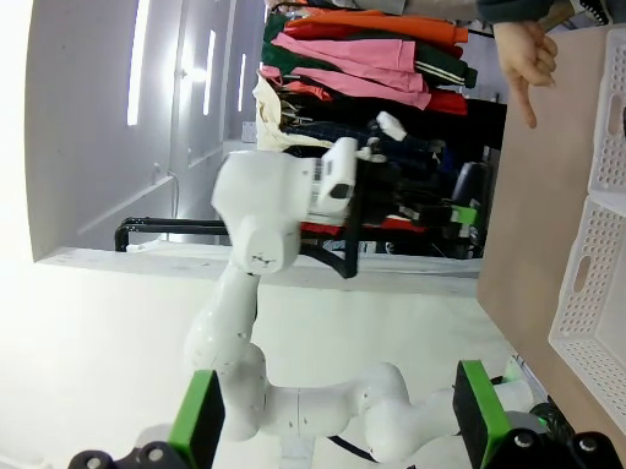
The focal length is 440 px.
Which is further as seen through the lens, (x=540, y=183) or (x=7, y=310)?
(x=7, y=310)

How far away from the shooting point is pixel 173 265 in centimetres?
195.1

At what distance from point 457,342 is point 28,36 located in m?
2.458

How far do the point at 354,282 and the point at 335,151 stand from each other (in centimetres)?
150.7

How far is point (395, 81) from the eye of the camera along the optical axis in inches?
65.56

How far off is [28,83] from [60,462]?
1980 millimetres

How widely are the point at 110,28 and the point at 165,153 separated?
4.624 ft

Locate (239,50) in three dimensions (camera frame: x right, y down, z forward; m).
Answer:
(-0.963, -2.371, 5.365)

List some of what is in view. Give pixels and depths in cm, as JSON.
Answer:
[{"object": "baskets", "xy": [588, 265], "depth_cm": 50.6}]

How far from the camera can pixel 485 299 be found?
0.936 m

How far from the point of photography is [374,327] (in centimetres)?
199.5

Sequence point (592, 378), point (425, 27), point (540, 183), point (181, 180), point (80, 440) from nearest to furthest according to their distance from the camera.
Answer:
point (592, 378) < point (540, 183) < point (425, 27) < point (80, 440) < point (181, 180)

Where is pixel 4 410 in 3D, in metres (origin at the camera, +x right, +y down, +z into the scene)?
(-1.744, 0.963, 1.916)

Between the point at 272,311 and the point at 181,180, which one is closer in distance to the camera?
the point at 272,311

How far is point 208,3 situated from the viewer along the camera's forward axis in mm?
4088

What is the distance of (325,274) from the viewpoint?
2.041 m

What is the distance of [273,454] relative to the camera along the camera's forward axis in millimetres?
2210

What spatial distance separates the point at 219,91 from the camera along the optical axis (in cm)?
493.5
